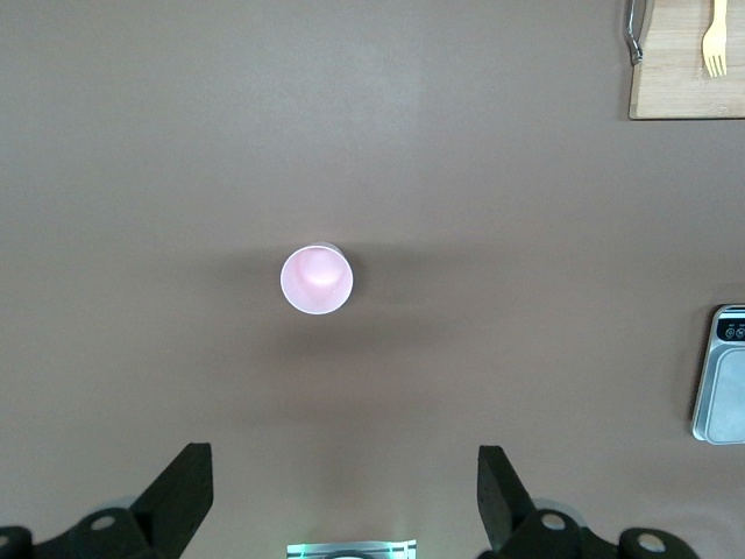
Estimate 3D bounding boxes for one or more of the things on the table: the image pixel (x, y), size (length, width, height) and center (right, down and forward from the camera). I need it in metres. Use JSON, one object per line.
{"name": "white cup", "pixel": [317, 278], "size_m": [0.073, 0.072, 0.059], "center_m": [-0.064, -0.002, 0.528]}

